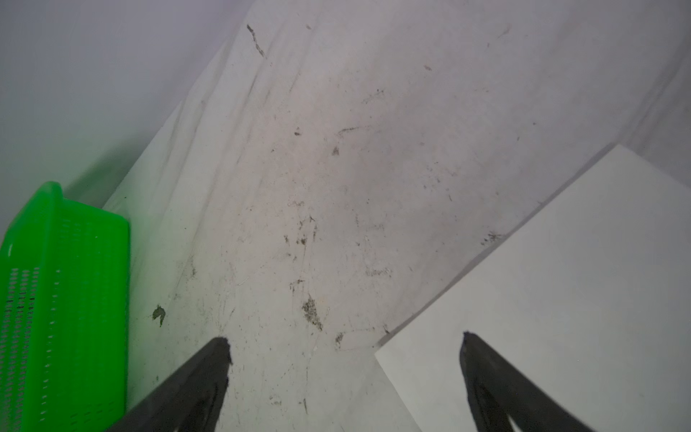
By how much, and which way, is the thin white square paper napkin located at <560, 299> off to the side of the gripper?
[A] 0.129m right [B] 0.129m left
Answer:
[A]
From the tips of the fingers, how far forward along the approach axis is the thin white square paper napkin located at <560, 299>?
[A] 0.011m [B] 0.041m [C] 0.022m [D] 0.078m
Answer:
[B]
